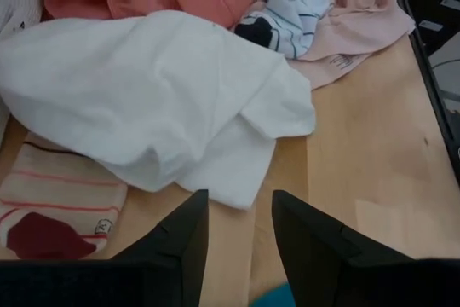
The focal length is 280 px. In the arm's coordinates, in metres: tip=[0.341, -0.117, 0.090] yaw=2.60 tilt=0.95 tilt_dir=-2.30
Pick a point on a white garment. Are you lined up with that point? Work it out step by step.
White garment: at (147, 90)
Where the gripper would land if lowered straight down: (197, 255)
Error right in the image ≈ -0.047 m
Error up in the image ≈ 0.087 m
Image right, in the arm's axes = (cos(yaw), sin(yaw)) = (cos(2.60), sin(2.60)) = (-0.857, 0.516)
Image up, in the arm's axes = (-sin(yaw), cos(yaw)) = (-0.516, -0.857)
Move = error right · image right + error up · image up = -0.047 · (-0.857, 0.516) + 0.087 · (-0.516, -0.857) = (-0.005, -0.099) m
New position = tip + move = (0.341, -0.117) + (-0.005, -0.099) = (0.336, -0.216) m
Length of the move = √((-0.005)² + (-0.099)²) = 0.099 m
Lined up (within 0.02 m)? 0.099 ≥ 0.02, so no
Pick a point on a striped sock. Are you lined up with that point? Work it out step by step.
Striped sock: at (60, 197)
Where the gripper would land if lowered straight down: (197, 255)
Error right in the image ≈ -0.092 m
Error up in the image ≈ 0.030 m
Image right, in the arm's axes = (cos(yaw), sin(yaw)) = (cos(2.60), sin(2.60)) = (-0.857, 0.516)
Image up, in the arm's axes = (-sin(yaw), cos(yaw)) = (-0.516, -0.857)
Move = error right · image right + error up · image up = -0.092 · (-0.857, 0.516) + 0.030 · (-0.516, -0.857) = (0.063, -0.073) m
New position = tip + move = (0.341, -0.117) + (0.063, -0.073) = (0.404, -0.190) m
Length of the move = √(0.063² + (-0.073)²) = 0.096 m
Lined up (within 0.02 m)? 0.096 ≥ 0.02, so no
